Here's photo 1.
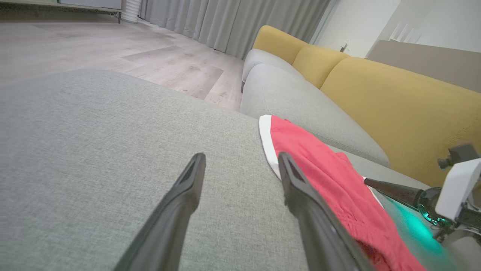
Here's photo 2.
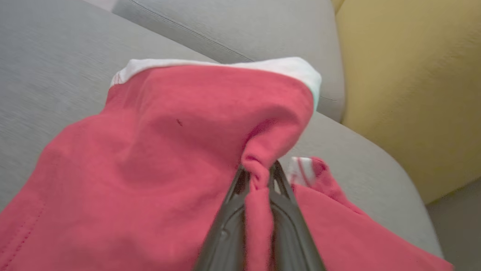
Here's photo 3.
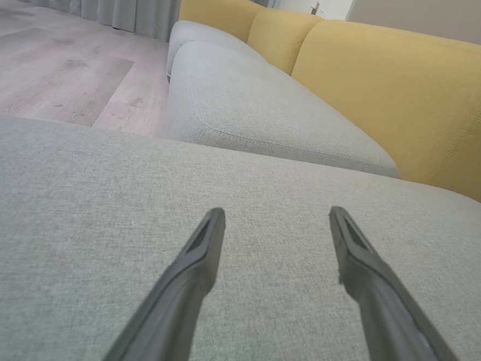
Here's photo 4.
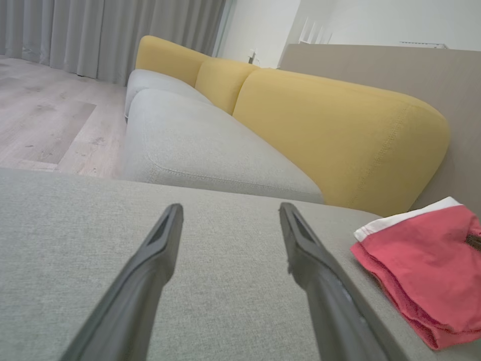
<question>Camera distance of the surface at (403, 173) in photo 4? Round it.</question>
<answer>Measured from the camera, the surface at (403, 173) in photo 4 is 74cm away.</answer>
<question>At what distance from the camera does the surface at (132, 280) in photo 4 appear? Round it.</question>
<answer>The camera is separated from the surface at (132, 280) in photo 4 by 7cm.</answer>
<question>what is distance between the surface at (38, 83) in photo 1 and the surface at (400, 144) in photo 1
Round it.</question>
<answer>Straight-line distance, the surface at (38, 83) in photo 1 to the surface at (400, 144) in photo 1: 105cm.</answer>
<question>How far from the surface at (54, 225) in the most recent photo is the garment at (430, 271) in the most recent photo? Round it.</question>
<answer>The direct distance between the garment at (430, 271) in the most recent photo and the surface at (54, 225) in the most recent photo works out to 41cm.</answer>
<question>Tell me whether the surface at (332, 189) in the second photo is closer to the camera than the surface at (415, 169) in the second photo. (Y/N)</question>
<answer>Y.</answer>
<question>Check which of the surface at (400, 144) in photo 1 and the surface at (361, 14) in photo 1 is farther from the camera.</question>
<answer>When the surface at (400, 144) in photo 1 and the surface at (361, 14) in photo 1 are compared by camera distance, the farther is the surface at (361, 14) in photo 1.</answer>
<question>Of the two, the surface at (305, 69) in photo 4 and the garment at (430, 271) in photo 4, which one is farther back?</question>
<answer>In terms of distance to the camera, between the surface at (305, 69) in photo 4 and the garment at (430, 271) in photo 4 the larger belongs to the surface at (305, 69) in photo 4.</answer>
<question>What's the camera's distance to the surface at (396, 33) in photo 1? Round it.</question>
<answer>The surface at (396, 33) in photo 1 appears at a camera distance of 149cm.</answer>
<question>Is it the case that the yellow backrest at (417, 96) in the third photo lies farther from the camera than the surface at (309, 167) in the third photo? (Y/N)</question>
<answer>Y.</answer>
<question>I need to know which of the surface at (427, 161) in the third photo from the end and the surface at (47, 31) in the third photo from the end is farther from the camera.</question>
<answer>Ranking the surface at (427, 161) in the third photo from the end and the surface at (47, 31) in the third photo from the end by depth, the farther comes out as the surface at (427, 161) in the third photo from the end.</answer>
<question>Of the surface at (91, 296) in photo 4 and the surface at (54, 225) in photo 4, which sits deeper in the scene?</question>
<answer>Of the surface at (91, 296) in photo 4 and the surface at (54, 225) in photo 4, the more distant from the viewpoint is the surface at (54, 225) in photo 4.</answer>
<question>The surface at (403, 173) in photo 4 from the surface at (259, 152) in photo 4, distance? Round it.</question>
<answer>The surface at (403, 173) in photo 4 and the surface at (259, 152) in photo 4 are 43cm apart.</answer>
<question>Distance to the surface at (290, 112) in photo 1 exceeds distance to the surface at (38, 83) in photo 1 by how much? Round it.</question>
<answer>Relative to the camera, the surface at (290, 112) in photo 1 is deeper than the surface at (38, 83) in photo 1 by 39cm.</answer>
